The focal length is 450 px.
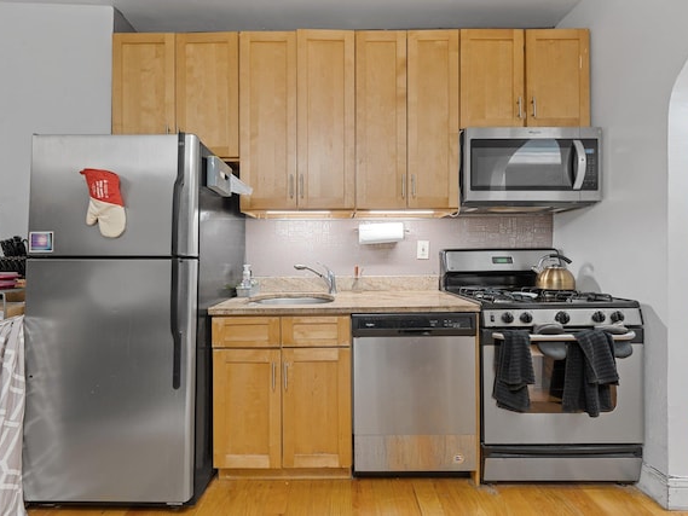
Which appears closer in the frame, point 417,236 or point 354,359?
point 354,359

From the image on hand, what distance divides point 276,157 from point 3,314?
1512 mm

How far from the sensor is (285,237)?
292cm

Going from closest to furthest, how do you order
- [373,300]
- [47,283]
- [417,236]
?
1. [47,283]
2. [373,300]
3. [417,236]

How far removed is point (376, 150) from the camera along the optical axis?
256cm

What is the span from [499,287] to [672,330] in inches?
38.2

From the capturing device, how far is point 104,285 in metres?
1.92

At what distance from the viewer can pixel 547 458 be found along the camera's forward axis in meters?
2.18

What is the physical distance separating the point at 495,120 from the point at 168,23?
2.10 m

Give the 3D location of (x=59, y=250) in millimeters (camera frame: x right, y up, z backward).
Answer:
(-1247, 32, -1926)

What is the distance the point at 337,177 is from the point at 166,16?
4.84ft

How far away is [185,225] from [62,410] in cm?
98

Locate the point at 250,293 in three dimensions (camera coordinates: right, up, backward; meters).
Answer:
(-0.58, -0.22, -2.75)

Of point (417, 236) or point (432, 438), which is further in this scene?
point (417, 236)

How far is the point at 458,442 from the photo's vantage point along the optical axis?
7.22 ft

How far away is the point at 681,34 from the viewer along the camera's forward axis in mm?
1957

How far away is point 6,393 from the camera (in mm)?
1823

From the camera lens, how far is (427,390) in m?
2.20

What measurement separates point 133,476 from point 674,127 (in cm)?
285

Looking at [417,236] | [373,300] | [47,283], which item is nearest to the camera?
[47,283]

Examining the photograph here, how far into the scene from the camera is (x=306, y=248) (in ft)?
9.62

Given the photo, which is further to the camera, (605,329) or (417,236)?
(417,236)

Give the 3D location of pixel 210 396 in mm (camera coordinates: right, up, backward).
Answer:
(-663, -691, -2204)
